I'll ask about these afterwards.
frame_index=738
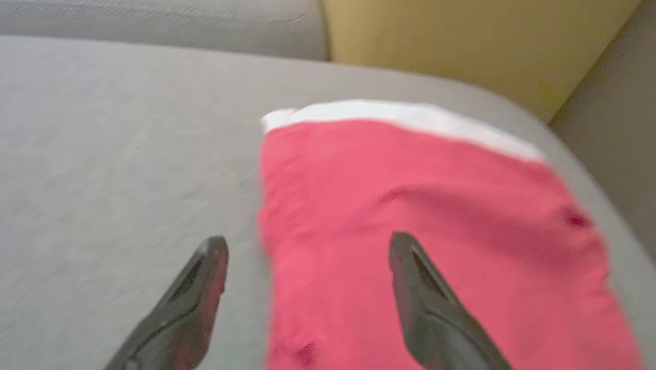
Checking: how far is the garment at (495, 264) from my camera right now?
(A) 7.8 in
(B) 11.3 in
A
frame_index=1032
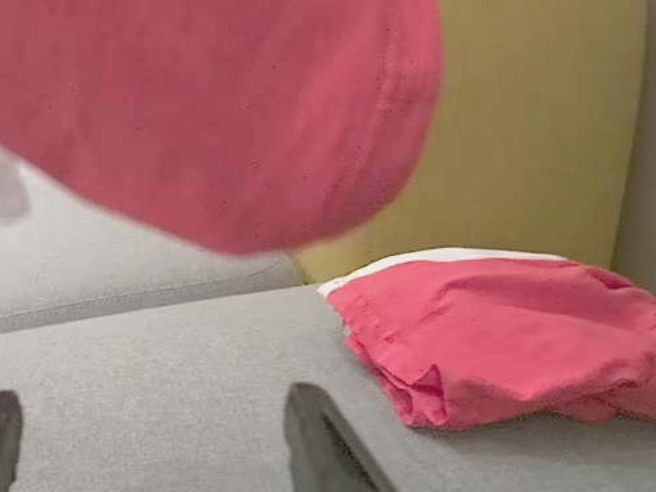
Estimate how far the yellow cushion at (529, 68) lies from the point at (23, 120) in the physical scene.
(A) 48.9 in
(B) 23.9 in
B
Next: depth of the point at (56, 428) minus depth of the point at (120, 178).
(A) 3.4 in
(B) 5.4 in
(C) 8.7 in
B
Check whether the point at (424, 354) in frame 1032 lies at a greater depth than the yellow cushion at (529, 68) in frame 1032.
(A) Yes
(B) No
B
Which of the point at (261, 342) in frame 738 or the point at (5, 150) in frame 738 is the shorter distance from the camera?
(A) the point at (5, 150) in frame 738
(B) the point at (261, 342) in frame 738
B
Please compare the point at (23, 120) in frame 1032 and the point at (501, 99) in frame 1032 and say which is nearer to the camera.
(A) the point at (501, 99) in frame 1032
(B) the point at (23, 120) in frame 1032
B
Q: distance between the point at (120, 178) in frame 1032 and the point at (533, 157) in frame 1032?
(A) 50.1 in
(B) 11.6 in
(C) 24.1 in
C
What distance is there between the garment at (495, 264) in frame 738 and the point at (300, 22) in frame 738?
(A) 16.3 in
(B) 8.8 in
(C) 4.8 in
A
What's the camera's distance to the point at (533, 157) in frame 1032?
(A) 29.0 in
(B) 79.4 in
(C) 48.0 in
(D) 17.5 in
A
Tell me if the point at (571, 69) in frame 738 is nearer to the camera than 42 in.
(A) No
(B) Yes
B
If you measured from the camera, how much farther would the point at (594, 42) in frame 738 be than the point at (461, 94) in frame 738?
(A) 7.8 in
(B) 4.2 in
B
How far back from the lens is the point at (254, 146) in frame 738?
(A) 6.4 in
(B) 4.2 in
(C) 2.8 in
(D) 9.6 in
D
